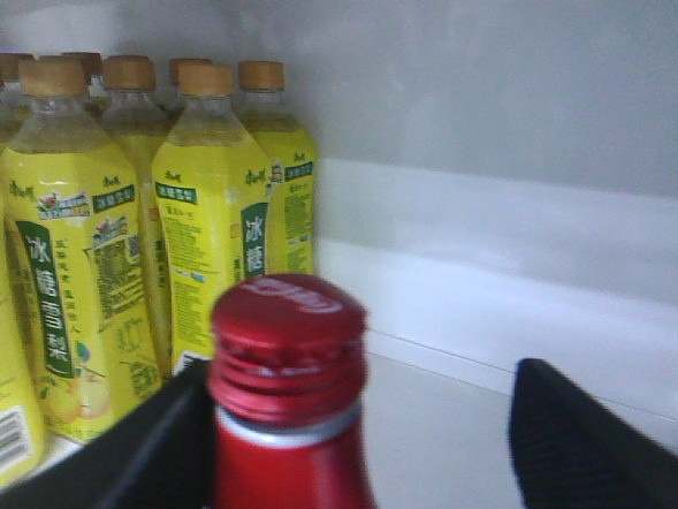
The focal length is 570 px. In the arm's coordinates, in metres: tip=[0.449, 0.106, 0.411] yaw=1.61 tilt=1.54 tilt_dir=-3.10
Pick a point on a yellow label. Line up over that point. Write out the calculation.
Yellow label: pixel (73, 202)
Spot straight below the gripper: (370, 400)
Offset right in the picture ≈ -0.148 m
Offset up in the picture ≈ 0.181 m
Picture right, in the arm's axes = (cos(yaw), sin(yaw)) = (cos(1.61), sin(1.61)) = (-0.039, 0.999)
Picture up, in the arm's axes = (-sin(yaw), cos(yaw)) = (-0.999, -0.039)
Move = offset right * picture right + offset up * picture up = -0.148 * (-0.039, 0.999) + 0.181 * (-0.999, -0.039) = (-0.175, -0.155) m
Target = tip + move = (0.449, 0.106) + (-0.175, -0.155) = (0.274, -0.049) m
Distance to move = sqrt((-0.175)^2 + (-0.155)^2) = 0.234 m
Lined up already (within 0.02 m)? 0.234 >= 0.02, so no
